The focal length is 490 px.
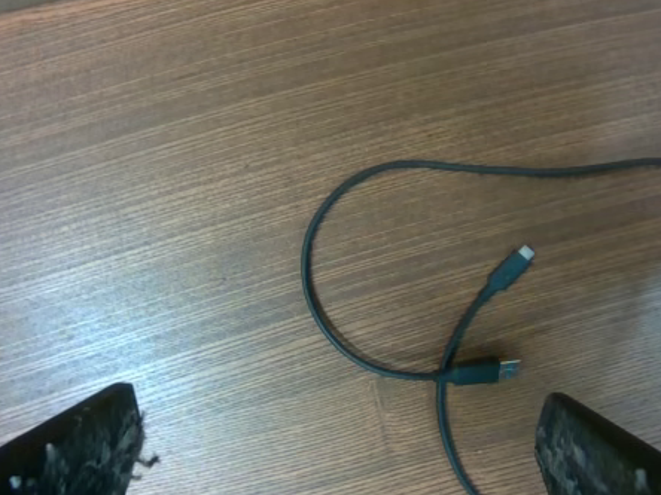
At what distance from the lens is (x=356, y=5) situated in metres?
0.313

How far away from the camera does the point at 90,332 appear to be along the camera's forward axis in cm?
28.4

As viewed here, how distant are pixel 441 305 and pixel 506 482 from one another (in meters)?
0.102

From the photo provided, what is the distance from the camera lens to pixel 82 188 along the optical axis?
0.299 meters

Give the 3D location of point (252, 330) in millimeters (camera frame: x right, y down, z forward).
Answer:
(-45, 48, 280)

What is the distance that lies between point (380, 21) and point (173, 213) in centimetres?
18.0

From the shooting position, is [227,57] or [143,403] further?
[227,57]

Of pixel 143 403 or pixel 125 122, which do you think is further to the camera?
pixel 125 122

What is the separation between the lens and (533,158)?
0.292m

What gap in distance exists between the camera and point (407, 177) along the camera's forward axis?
292 millimetres

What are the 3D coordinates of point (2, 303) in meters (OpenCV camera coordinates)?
(-0.194, 0.033, 0.289)

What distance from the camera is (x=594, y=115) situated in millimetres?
295

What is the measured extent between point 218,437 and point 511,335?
0.576 feet

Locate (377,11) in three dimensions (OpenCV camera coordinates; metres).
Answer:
(0.031, -0.154, 0.312)

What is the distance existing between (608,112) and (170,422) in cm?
32.2

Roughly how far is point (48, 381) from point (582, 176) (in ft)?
1.109

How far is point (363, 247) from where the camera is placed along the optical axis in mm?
286

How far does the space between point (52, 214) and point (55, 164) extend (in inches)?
1.27

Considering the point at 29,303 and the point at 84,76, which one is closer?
the point at 29,303

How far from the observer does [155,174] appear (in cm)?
29.9

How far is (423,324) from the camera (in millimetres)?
277
